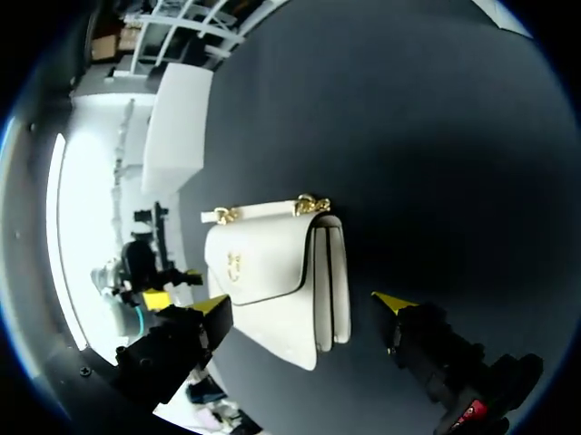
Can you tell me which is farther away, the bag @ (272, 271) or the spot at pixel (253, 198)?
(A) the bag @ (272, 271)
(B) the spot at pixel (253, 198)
(B)
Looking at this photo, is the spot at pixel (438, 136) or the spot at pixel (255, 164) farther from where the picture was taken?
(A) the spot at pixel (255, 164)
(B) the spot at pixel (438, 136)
(A)
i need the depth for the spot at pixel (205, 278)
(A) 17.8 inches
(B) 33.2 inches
(A)
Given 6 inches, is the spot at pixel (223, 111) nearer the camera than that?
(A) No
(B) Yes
(A)
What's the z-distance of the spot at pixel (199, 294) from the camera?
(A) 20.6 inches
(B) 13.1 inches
(A)
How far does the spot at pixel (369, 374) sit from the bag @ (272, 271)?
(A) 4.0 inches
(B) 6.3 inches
(B)
